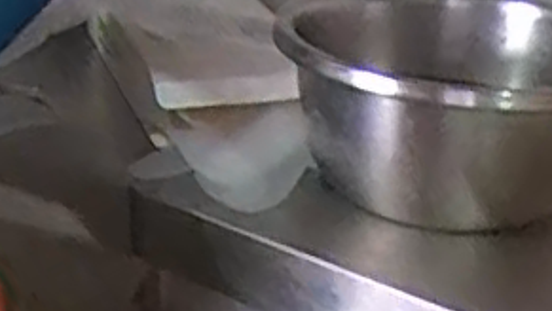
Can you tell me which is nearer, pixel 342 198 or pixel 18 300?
pixel 18 300

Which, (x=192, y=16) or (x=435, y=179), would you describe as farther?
(x=192, y=16)

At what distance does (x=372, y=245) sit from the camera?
58.2 cm

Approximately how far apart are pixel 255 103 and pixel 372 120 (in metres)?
0.118

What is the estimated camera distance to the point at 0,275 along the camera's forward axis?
472 millimetres

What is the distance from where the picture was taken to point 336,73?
0.532 meters

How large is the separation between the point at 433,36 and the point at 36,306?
11.25 inches

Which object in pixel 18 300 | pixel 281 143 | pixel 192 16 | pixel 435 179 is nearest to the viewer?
pixel 18 300

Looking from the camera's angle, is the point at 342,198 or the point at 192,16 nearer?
the point at 342,198

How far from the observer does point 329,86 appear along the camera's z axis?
1.771ft

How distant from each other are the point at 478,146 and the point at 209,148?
6.82 inches

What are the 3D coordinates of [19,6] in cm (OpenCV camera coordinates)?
(-13.5, -7.9, 56.3)

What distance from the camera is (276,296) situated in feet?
1.789

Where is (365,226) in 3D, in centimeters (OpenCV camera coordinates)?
(4.9, 3.9, 58.5)

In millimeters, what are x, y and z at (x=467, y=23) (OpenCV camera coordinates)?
(112, -77, 634)

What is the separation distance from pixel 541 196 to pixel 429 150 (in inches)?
2.48

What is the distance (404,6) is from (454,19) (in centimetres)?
3.6

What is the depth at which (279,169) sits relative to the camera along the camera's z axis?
59.4 centimetres

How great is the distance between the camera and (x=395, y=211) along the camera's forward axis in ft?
1.855

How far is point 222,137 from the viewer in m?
0.642

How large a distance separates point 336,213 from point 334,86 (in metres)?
0.082

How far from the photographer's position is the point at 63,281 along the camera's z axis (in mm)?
506

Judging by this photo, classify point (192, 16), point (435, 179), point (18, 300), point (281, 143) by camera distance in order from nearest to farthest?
1. point (18, 300)
2. point (435, 179)
3. point (281, 143)
4. point (192, 16)
